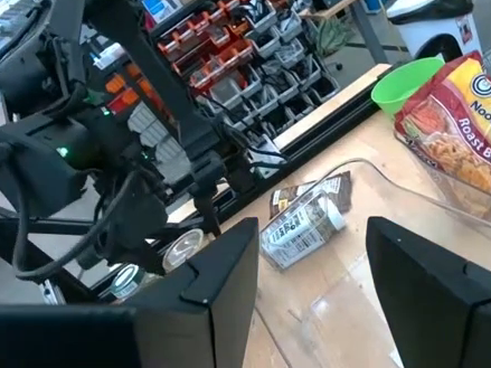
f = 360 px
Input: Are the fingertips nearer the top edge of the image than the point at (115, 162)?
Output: No.
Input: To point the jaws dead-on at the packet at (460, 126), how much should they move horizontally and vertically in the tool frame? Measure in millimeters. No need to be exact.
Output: It's 162 mm to the right and 26 mm down in the gripper's frame.
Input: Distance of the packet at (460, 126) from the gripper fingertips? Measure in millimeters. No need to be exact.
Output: It's 287 mm.
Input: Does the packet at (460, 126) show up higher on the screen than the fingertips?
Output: Yes.
